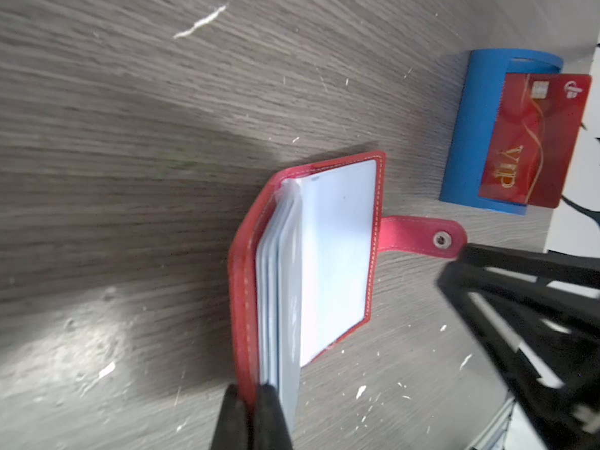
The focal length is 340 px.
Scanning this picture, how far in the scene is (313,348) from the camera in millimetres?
188

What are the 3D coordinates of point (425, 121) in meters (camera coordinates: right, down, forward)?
(0.079, -0.063, 0.239)

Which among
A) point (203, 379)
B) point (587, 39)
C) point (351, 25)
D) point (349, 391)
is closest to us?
point (203, 379)

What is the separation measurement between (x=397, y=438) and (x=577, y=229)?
527 mm

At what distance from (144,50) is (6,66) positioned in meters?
0.037

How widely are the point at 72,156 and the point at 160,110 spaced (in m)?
0.030

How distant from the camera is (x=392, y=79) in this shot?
198mm

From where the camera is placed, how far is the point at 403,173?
0.761 ft

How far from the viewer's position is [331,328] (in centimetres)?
19.6

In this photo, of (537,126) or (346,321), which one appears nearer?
(346,321)

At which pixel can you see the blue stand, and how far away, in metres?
(471,131), 0.270 metres

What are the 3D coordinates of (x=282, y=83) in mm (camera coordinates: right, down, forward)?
(-8, -54, 138)

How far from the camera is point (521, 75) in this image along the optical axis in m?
0.265

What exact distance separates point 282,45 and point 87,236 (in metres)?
0.098

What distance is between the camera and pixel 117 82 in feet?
0.297

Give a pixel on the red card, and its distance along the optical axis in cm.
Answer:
(528, 143), 26.8 cm

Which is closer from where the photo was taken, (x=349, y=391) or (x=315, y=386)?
(x=315, y=386)

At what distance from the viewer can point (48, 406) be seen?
3.70 inches

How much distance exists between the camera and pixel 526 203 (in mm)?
272
